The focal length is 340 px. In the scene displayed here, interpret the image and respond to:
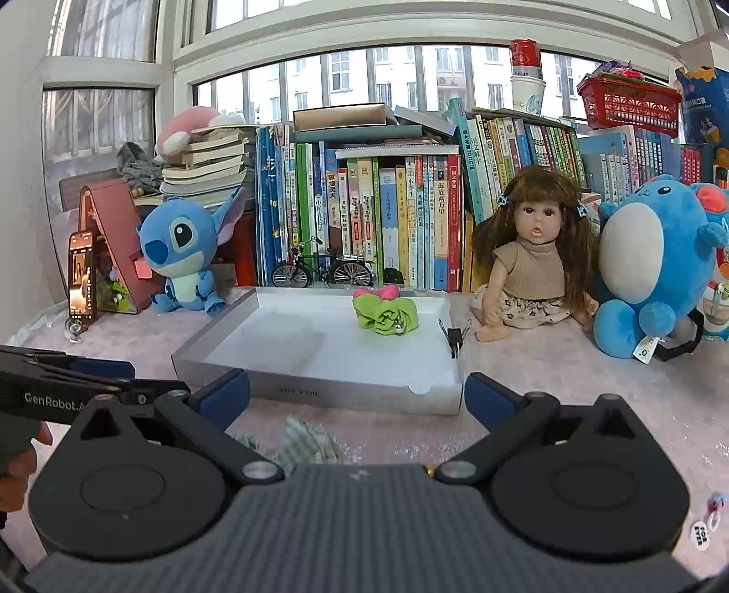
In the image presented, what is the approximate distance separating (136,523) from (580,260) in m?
0.499

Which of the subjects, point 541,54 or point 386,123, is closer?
point 386,123

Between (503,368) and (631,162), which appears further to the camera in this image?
(631,162)

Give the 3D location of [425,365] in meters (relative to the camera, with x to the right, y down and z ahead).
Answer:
(0.070, 0.079, 0.360)

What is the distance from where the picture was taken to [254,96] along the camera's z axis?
2.677 feet

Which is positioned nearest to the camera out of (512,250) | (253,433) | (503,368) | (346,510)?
(346,510)

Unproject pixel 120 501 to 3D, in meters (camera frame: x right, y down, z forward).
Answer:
(-0.044, 0.039, 0.042)

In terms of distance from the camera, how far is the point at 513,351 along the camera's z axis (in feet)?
1.259

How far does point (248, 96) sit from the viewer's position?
82.1cm

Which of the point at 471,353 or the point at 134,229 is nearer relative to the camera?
the point at 471,353

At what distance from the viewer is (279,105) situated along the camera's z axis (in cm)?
81.0

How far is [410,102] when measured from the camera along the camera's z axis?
2.396ft

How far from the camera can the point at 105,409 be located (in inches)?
2.88

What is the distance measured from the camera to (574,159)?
0.478 metres

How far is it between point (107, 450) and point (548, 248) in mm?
486

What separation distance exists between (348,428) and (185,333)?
0.997 feet

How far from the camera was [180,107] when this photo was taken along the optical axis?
764 millimetres

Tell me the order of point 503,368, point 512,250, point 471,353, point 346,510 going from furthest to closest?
point 512,250
point 471,353
point 503,368
point 346,510

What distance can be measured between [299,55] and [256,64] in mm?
121

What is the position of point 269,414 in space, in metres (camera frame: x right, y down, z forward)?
(-0.086, 0.115, 0.298)

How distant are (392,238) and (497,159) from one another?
23.6cm

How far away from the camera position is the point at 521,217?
1.347ft

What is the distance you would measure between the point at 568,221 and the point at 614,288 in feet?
0.362
